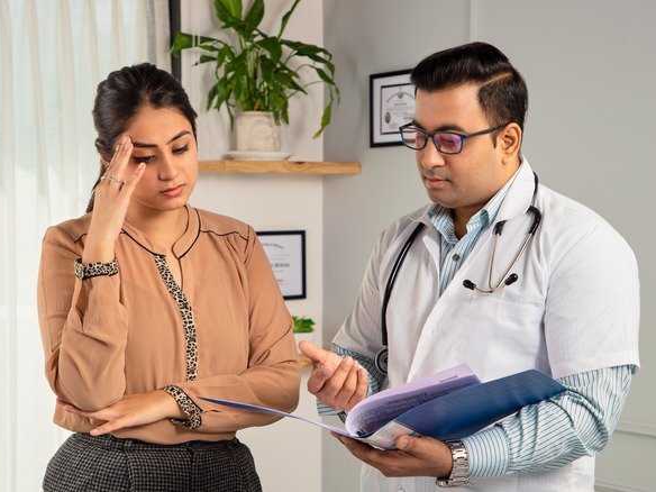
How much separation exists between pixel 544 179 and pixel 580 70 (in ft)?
1.21

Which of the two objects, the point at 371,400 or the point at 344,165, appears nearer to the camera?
the point at 371,400

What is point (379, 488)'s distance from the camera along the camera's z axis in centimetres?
200

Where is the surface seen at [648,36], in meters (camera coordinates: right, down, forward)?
(0.97, -0.63, 2.98)

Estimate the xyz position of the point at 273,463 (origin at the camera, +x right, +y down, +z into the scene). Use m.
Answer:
(-0.22, 0.87, 3.92)

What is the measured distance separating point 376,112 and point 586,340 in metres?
2.25

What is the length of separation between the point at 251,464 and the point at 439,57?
3.01 ft

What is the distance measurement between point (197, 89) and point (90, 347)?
204cm

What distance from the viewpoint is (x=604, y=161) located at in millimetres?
3092

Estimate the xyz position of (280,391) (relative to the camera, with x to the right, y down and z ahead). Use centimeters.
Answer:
(-10, 29, 198)

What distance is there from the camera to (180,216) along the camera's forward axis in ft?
6.70

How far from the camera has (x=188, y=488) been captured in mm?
1899

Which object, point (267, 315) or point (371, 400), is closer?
point (371, 400)

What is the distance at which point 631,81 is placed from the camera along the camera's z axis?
3.02m

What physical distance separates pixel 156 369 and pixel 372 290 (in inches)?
19.6

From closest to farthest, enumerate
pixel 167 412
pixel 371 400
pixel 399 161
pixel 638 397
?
pixel 371 400
pixel 167 412
pixel 638 397
pixel 399 161

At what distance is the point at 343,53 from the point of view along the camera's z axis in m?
3.96

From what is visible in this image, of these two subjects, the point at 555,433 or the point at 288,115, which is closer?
the point at 555,433

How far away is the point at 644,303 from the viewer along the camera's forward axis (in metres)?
3.01

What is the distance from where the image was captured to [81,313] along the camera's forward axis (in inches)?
72.2

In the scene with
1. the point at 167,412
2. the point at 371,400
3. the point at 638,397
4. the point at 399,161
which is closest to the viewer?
the point at 371,400

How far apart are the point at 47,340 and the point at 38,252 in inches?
58.1

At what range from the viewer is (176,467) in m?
1.89
